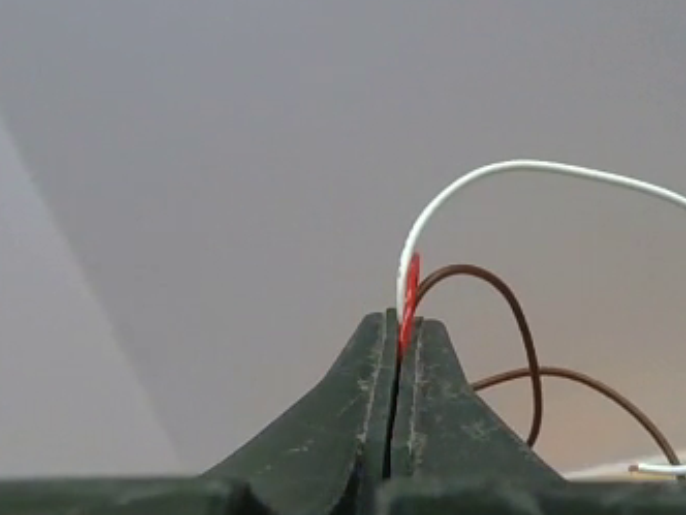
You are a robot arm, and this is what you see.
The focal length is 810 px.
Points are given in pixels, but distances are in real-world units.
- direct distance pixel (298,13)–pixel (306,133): 9.5 centimeters
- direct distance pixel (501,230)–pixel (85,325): 37.7 centimeters
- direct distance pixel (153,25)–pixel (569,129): 32.9 centimeters
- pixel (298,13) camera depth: 60.1 centimeters
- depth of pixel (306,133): 65.1 centimeters
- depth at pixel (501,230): 68.7 centimeters
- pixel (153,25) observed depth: 61.3 centimeters
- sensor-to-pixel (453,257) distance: 70.3 centimeters
